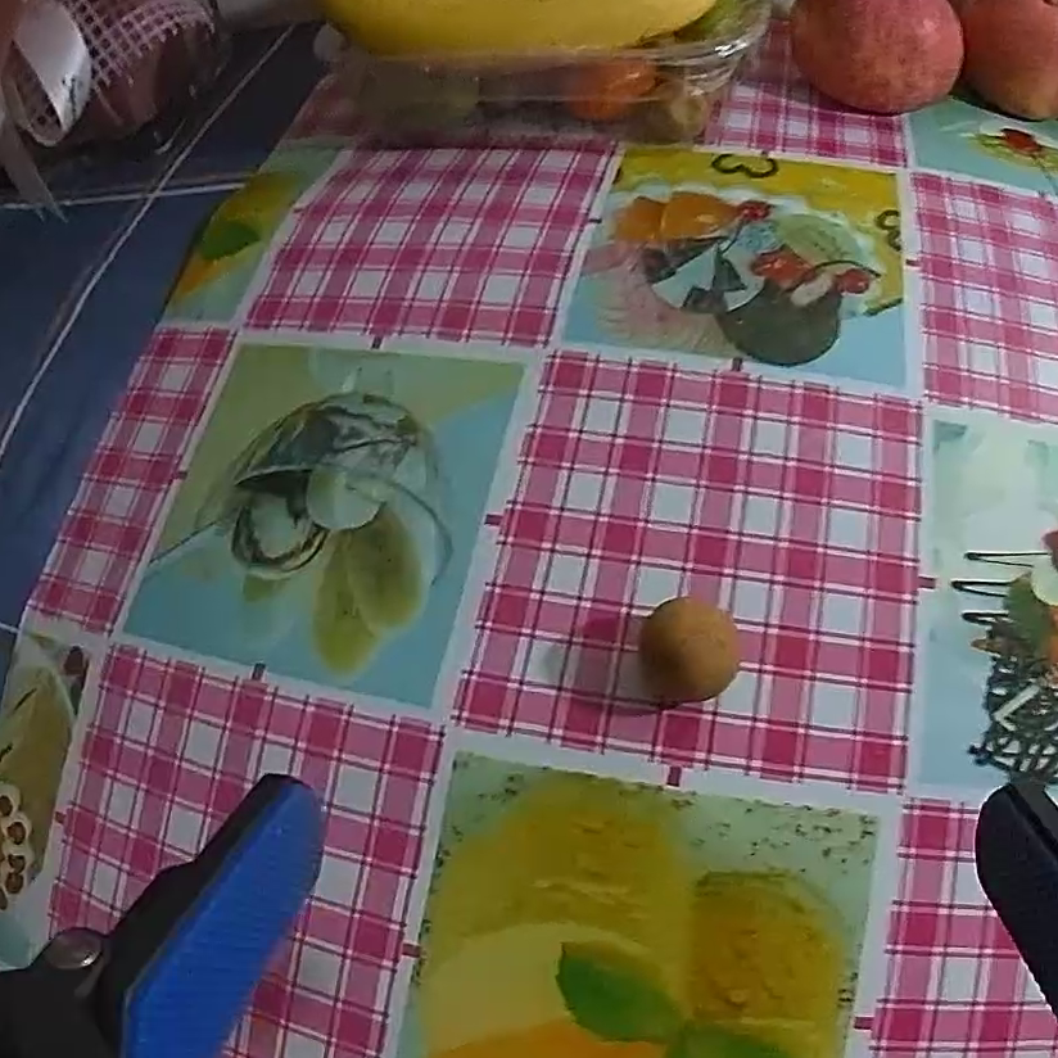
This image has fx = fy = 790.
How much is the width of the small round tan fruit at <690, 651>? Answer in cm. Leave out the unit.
2.4

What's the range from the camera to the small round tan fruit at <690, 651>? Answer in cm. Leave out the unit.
19.0

